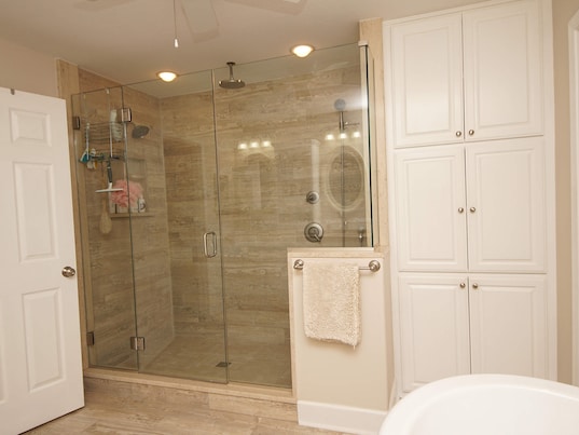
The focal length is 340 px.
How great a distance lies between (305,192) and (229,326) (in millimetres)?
1231

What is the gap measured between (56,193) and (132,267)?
0.80 metres

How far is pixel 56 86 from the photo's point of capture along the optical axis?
101 inches

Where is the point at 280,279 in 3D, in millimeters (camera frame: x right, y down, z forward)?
(-74, 521, 2896)

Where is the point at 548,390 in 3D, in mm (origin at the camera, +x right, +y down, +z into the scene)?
(708, 472, 945)

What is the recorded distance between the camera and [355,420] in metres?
1.95

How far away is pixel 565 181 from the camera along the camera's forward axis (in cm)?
179

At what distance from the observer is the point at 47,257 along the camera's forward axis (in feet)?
7.22

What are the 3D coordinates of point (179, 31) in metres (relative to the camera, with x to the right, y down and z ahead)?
(-0.73, -1.23, 2.26)

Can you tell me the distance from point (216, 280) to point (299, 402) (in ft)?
3.67

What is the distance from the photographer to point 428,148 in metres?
2.16

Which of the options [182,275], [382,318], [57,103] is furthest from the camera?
[182,275]

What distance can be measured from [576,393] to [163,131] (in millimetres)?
2875

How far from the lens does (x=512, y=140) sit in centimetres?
203

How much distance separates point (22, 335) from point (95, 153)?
1.37m

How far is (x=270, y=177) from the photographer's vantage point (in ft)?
9.21

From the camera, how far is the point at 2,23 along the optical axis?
6.68 feet

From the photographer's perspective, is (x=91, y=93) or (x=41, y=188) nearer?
(x=41, y=188)

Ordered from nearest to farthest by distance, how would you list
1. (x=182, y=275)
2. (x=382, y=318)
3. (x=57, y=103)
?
(x=382, y=318) < (x=57, y=103) < (x=182, y=275)

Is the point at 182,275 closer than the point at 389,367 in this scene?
No

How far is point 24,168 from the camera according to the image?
2.09 meters

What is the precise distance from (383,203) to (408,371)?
1101 millimetres

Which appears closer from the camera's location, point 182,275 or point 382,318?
point 382,318
